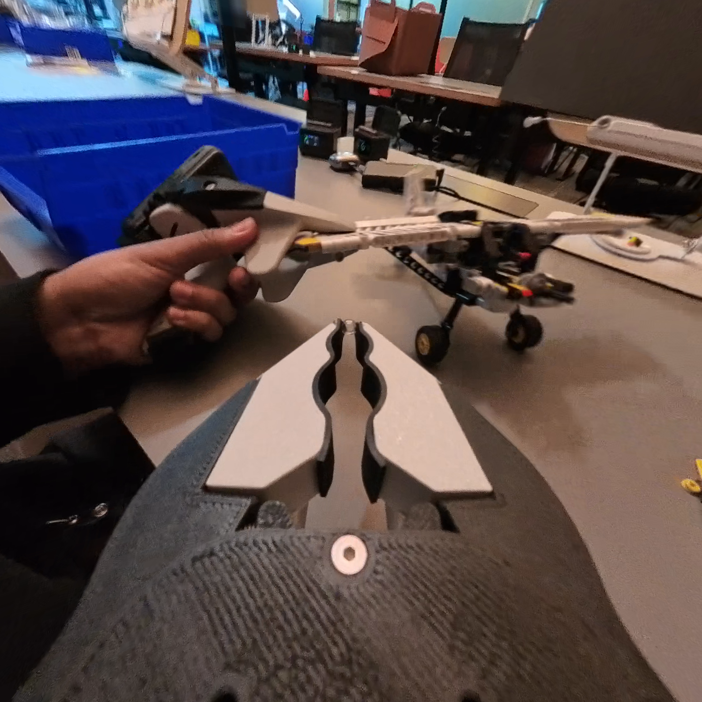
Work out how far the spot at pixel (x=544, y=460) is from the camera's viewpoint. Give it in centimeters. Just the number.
19.5
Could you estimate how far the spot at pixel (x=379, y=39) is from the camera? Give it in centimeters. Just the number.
171.0
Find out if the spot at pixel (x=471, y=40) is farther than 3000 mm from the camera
No.
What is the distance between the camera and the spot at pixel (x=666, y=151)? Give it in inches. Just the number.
12.1
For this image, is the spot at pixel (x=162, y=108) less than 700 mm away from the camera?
Yes.
